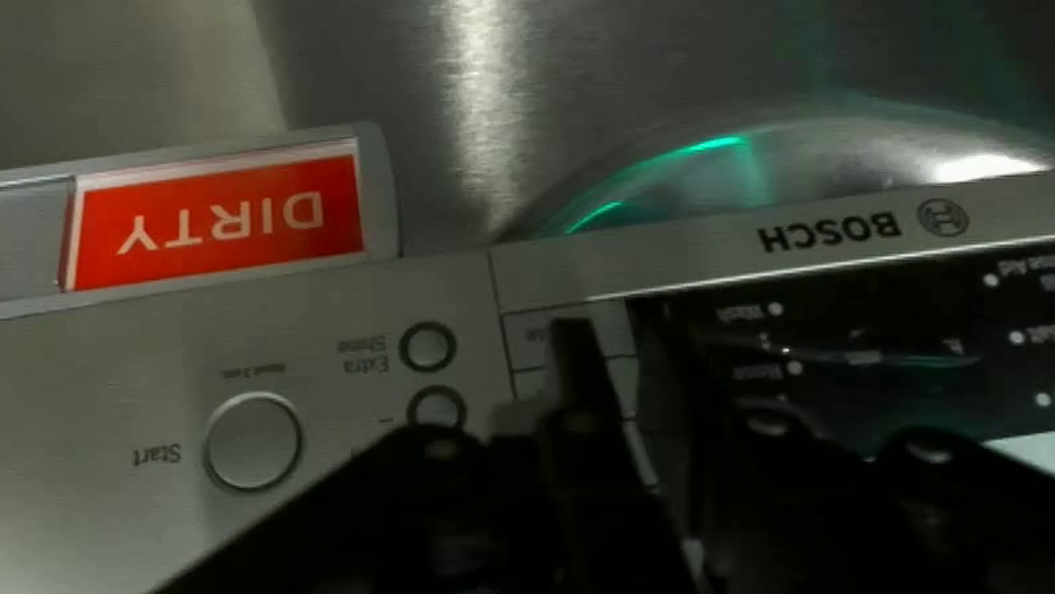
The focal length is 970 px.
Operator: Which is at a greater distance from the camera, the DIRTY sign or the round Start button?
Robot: DIRTY sign
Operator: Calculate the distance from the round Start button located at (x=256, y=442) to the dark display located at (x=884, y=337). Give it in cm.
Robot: 14.4
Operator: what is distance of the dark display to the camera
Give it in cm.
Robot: 22.1
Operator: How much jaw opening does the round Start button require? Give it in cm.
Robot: 2.2
